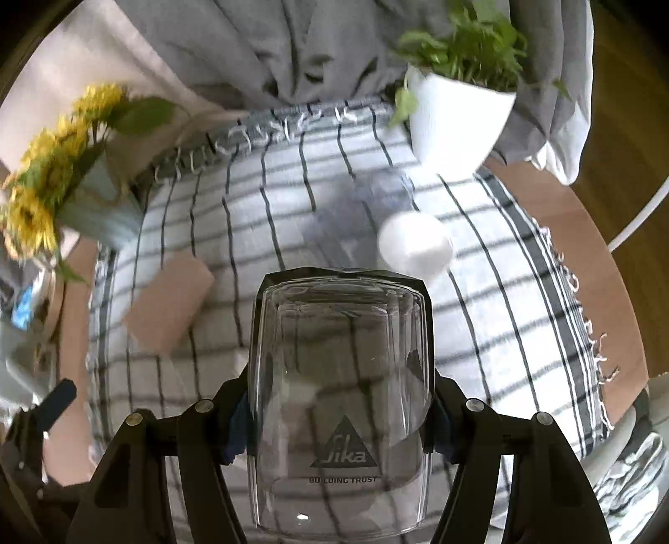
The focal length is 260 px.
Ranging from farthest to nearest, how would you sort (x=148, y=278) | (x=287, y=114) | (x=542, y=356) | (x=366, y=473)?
(x=287, y=114), (x=148, y=278), (x=542, y=356), (x=366, y=473)

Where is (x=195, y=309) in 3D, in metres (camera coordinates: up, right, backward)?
(-0.024, -0.153, -0.245)

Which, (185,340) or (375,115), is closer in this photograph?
(185,340)

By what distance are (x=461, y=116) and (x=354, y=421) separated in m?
0.30

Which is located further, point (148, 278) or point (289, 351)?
point (148, 278)

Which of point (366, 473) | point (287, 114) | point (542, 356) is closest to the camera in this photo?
point (366, 473)

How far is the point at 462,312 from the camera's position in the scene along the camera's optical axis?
0.24 metres

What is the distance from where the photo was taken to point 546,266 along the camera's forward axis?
247 mm

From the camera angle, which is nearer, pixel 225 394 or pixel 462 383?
pixel 225 394

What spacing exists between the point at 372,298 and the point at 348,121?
0.40 metres

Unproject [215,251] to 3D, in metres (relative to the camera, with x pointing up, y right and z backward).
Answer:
(0.045, -0.156, -0.299)

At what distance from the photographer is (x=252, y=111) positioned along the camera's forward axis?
0.35 metres

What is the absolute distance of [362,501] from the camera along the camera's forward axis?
2.78 inches

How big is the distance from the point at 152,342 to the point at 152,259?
175mm

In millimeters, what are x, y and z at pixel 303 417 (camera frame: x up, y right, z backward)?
(-44, -12, -79)

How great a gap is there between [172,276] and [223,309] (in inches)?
2.69

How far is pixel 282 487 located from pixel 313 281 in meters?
0.08

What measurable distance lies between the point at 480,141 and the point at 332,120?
0.24 m

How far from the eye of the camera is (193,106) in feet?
1.06

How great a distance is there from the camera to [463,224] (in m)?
0.28

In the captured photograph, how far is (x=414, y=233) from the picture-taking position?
0.700 ft

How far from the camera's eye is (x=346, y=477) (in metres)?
0.07

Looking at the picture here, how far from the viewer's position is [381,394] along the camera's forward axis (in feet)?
0.27
